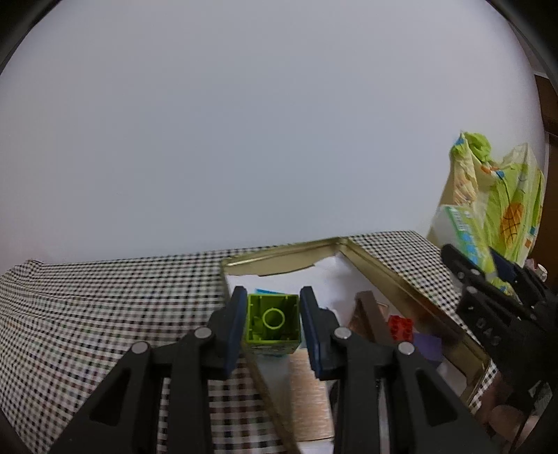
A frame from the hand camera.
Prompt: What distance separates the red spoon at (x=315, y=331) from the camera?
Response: Red spoon not found.

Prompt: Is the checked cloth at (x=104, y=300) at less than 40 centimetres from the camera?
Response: Yes.

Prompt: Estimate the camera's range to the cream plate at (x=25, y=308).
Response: Not found.

